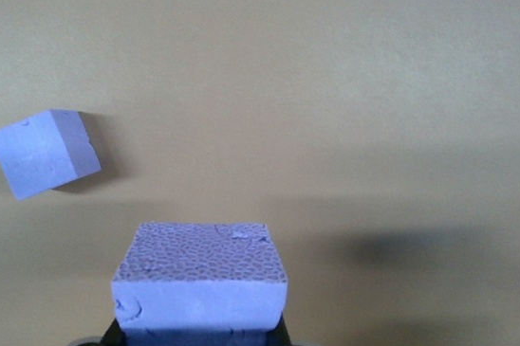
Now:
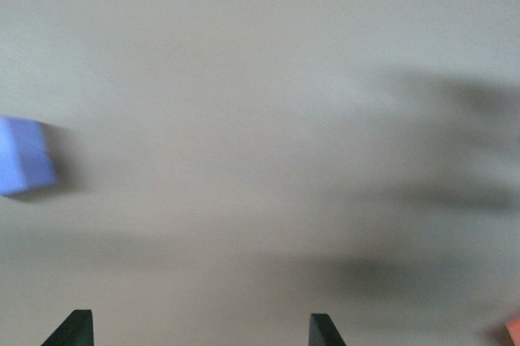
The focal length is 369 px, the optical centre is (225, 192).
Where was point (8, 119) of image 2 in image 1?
[52, 112]
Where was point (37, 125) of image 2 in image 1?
[80, 115]
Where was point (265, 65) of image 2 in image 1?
[301, 26]
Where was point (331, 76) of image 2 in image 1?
[373, 28]
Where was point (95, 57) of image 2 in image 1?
[127, 39]
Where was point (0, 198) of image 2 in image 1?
[52, 191]
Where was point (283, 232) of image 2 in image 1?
[334, 198]
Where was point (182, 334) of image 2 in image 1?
hidden
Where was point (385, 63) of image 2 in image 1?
[431, 6]
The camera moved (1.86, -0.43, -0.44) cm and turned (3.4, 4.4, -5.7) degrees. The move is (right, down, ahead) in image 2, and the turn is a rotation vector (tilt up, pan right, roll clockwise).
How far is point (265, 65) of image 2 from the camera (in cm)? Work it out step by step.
Same point in image 1: (301, 26)
Lens distortion: small
With the camera's turn undone = (301, 26) rotated by (-3.4, -4.4, 5.7) degrees = (285, 60)
Parallax in x = 285 - 265 = 20 px
Pixels from centre = 285 - 225 = 60 px
Depth = (focal length × move right - pixels from centre × move ahead) / parallax = (369 × 1.86 - 60 × (-0.44)) / 20 = (686.34 - (-26.4)) / 20 = 712.74 / 20 = 35.6 cm
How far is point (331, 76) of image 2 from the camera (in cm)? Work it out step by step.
Same point in image 1: (373, 28)
Lens distortion: small
With the camera's turn undone = (373, 28) rotated by (-3.4, -4.4, 5.7) degrees = (352, 71)
Parallax in x = 352 - 331 = 21 px
Pixels from centre = 352 - 225 = 127 px
Depth = (focal length × move right - pixels from centre × move ahead) / parallax = (369 × 1.86 - 127 × (-0.44)) / 21 = (686.34 - (-55.88)) / 21 = 742.22 / 21 = 35.3 cm
